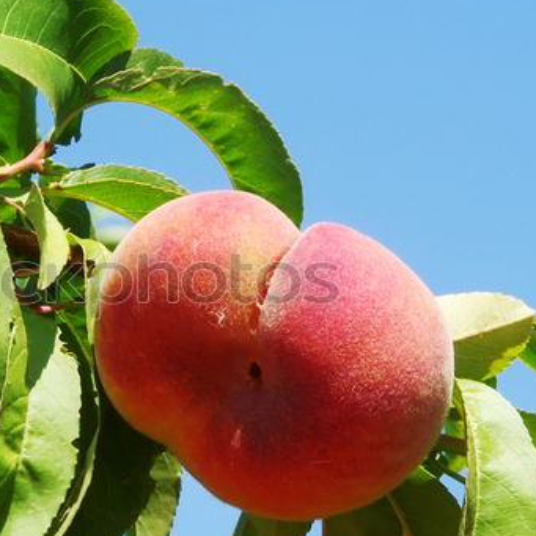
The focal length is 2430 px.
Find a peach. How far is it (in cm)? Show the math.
Position in the image: (274, 354)
Edge pixels: (107, 263), (431, 442)
Size in the image = √((431 − 107)² + (442 − 263)²) = 370 px
Real size ≈ 7.4 cm
Distance from the camera = focal length × real size ÷ size in the image = 2430 × 7.4 ÷ 370 = 48.6 cm
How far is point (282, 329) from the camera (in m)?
0.484
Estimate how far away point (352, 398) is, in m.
0.480
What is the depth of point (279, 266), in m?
0.490
